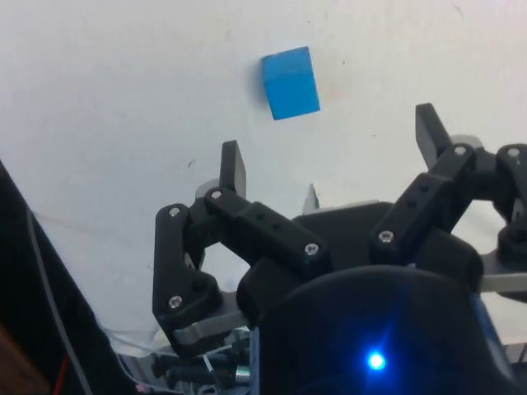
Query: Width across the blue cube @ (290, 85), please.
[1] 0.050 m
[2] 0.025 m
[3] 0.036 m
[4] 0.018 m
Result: 1
